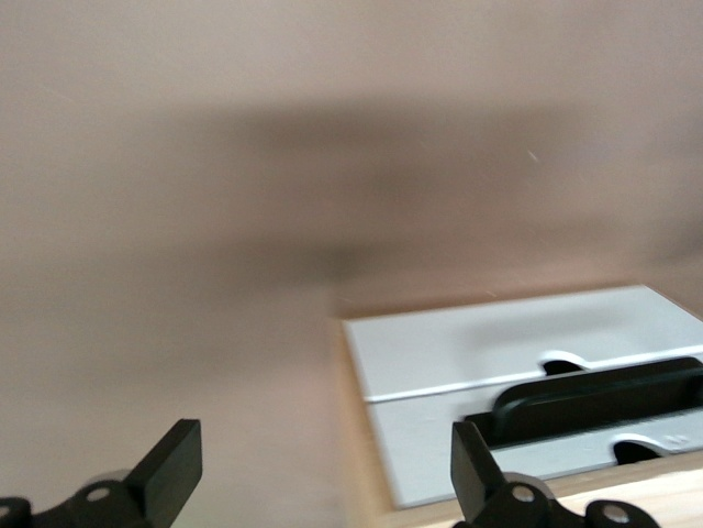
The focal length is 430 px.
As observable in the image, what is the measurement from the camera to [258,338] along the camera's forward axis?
1.313 feet

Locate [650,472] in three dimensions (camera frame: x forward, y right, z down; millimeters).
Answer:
(240, 168, 116)

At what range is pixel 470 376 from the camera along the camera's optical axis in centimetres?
33.8

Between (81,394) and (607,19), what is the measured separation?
1.784ft

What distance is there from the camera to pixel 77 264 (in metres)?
0.330

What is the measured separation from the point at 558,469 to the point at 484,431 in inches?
1.98

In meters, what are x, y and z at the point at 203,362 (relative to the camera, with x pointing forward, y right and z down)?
(0.399, -0.142, 0.088)

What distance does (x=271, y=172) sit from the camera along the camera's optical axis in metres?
0.329

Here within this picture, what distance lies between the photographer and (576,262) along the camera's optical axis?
0.438m

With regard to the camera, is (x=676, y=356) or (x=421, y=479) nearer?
(x=421, y=479)

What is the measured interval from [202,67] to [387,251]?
0.672ft

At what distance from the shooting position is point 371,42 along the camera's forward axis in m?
0.300

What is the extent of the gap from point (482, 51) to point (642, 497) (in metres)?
0.312

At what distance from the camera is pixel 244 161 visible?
12.62 inches

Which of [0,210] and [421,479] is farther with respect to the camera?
[0,210]

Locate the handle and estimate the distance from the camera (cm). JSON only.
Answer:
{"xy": [593, 397], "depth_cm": 30.1}

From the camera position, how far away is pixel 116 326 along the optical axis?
363 mm

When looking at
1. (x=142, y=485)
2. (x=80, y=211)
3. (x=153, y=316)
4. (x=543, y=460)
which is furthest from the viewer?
(x=153, y=316)
